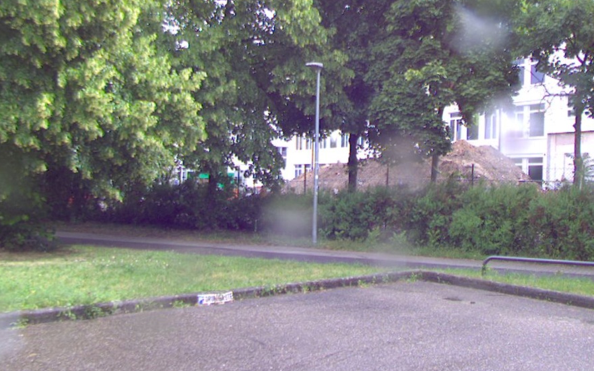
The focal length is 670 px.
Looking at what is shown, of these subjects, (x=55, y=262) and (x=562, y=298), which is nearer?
(x=562, y=298)

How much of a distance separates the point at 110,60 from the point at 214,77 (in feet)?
14.8

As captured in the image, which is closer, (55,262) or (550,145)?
(55,262)

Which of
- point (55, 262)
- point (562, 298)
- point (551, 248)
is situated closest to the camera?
point (562, 298)

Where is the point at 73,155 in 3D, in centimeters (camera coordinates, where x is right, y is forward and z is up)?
(-415, 1251, 53)

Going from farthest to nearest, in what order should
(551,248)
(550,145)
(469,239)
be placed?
(550,145), (469,239), (551,248)

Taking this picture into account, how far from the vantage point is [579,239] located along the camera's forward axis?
14294 millimetres

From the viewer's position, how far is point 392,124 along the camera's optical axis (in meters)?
17.0

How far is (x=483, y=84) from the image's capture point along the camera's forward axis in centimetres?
1663

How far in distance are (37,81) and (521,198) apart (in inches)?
416

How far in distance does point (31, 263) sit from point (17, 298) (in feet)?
14.9

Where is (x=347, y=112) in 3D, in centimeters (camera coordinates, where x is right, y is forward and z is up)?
(151, 1981, 207)

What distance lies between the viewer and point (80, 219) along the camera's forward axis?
25.5 metres

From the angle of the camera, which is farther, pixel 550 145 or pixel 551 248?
pixel 550 145

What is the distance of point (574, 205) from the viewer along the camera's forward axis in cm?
1453

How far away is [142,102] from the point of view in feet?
48.0

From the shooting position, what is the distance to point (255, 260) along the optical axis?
12.6 metres

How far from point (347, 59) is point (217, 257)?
30.8ft

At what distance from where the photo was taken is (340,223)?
1837cm

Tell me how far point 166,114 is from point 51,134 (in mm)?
2529

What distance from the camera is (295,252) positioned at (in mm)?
15250

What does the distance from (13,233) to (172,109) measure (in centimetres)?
403

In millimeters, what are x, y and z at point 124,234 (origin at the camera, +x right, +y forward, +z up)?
(-5023, 19616, -1379)
